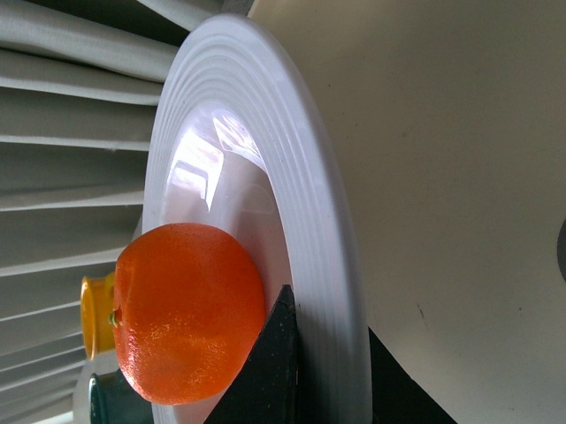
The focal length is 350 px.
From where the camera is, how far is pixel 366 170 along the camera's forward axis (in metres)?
0.133

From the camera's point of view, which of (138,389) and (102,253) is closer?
(138,389)

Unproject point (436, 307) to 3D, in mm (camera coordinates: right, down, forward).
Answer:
(49, 30, 112)

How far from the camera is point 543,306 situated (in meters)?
0.088

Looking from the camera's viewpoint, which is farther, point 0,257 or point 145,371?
point 0,257

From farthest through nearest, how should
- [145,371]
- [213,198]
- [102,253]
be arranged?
[102,253], [213,198], [145,371]

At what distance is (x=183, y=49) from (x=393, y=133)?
9.0 cm

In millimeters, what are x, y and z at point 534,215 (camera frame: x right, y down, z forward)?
(64, 0, 89)

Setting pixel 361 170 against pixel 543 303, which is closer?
pixel 543 303

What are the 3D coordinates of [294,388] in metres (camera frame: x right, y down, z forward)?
(0.002, 0.035, 0.070)

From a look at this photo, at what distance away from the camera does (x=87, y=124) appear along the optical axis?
278mm

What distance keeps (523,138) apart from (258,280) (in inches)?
4.04

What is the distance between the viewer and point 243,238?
163 mm

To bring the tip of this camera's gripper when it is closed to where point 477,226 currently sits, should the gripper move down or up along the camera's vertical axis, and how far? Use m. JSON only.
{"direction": "up", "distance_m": 0.019}

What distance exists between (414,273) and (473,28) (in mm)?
76

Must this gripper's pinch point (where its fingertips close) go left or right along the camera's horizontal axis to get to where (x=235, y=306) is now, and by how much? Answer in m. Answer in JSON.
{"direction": "left", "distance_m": 0.026}

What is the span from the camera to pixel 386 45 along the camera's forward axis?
0.404 feet

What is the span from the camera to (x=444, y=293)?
0.110m

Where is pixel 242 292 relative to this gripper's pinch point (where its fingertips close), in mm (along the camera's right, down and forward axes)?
(-24, 8, 37)

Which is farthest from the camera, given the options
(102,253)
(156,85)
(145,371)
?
(102,253)

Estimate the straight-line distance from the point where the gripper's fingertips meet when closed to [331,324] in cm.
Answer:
3.3

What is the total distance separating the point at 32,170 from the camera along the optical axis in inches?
12.53

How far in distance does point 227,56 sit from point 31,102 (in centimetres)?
22.1

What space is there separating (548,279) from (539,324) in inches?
0.48

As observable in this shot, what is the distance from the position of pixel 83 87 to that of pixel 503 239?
269 millimetres

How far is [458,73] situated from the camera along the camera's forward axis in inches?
4.07

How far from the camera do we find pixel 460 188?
0.105 meters
